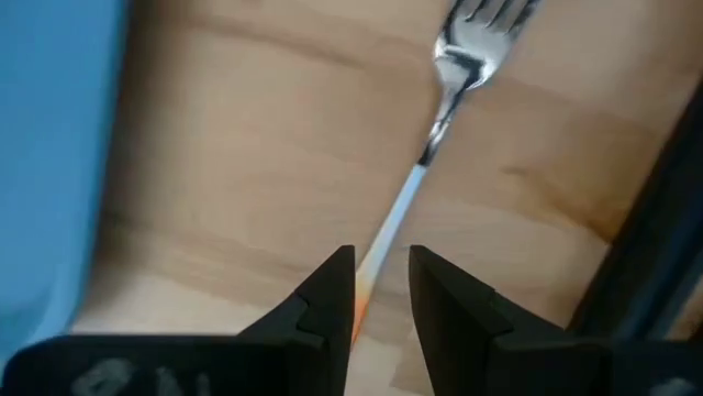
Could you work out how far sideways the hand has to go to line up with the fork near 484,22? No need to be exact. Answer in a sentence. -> Compared with the fingertips, the fork near 484,22 sits off to the side by 4 centimeters to the right.
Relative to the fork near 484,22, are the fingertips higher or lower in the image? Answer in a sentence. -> In the image, the fingertips appear lower than the fork near 484,22.
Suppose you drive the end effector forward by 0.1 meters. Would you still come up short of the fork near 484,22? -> no
